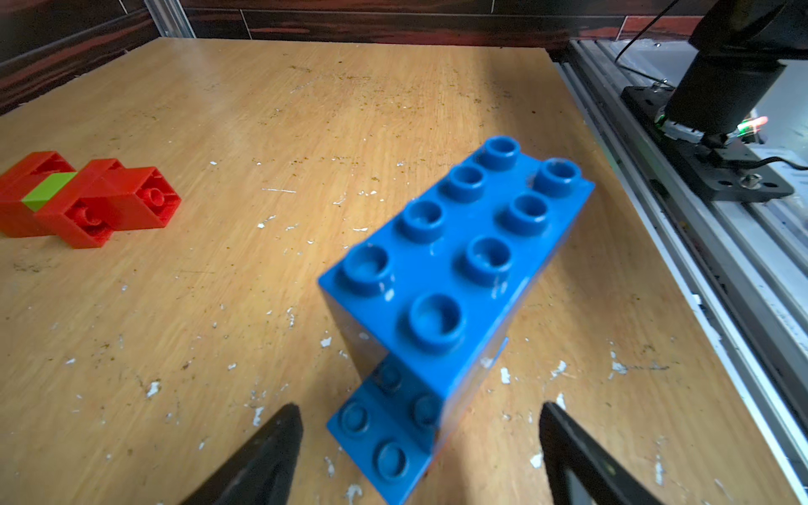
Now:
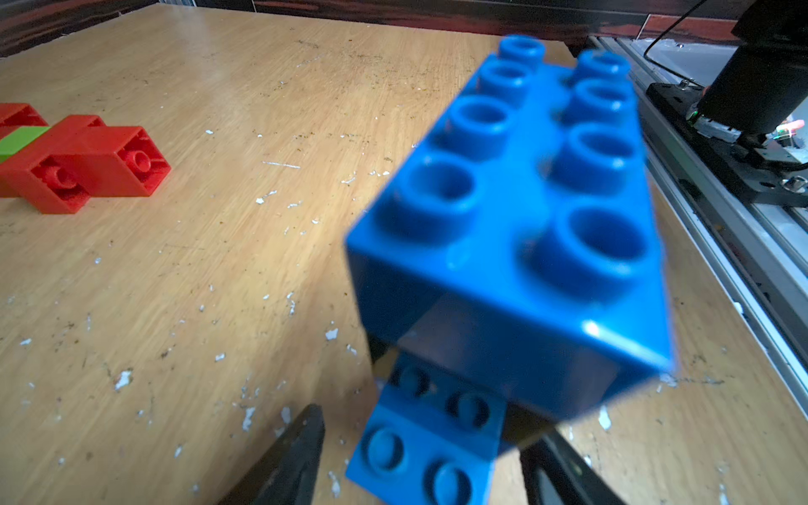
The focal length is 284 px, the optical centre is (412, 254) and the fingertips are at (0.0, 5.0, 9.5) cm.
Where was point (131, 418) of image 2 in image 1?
[162, 420]
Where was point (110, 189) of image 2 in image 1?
[130, 223]
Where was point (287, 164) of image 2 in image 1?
[284, 190]
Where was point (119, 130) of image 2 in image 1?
[136, 171]
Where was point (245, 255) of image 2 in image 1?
[250, 276]
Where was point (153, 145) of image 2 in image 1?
[165, 182]
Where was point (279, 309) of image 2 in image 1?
[281, 323]
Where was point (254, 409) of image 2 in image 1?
[262, 408]
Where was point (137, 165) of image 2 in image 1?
[152, 201]
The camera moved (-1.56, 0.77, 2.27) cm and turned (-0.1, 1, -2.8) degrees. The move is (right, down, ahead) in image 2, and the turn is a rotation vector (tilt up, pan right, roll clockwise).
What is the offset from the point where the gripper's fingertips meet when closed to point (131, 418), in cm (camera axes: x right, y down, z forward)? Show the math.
Match in image 1: (162, 420)
Lens distortion: small
Corrected for the turn = (162, 420) rotated by (0.1, -1, 2.8) degrees = (145, 409)
Parallax in x = 145 - 131 = 14 px
Pixels from centre = 145 - 412 = -267 px
Depth = (focal length * move right - pixels from centre * move ahead) / parallax = (284 * (-1.56) - (-267) * 2.27) / 14 = (-443.04 - (-606.09)) / 14 = 163.05 / 14 = 11.6 cm
Right of the camera ~ -11.6 cm
Down from the camera ~ 6.3 cm
Offset = (right, down, depth) - fingertips = (-11.6, 6.3, 11.6) - (0.0, 5.0, 9.5) = (-11.6, 1.3, 2.1) cm
Between the fingers? no
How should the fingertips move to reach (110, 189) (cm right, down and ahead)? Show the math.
Match in image 1: (130, 223)
Lens distortion: small, but non-square pixels can throw off triangulation
Depth ~ 18.8 cm
Right of the camera ~ -20.2 cm
Down from the camera ~ -4.1 cm
Offset = (right, down, depth) - fingertips = (-20.2, -4.1, 18.8) - (0.0, 5.0, 9.5) = (-20.2, -9.1, 9.3) cm
Between the fingers? no
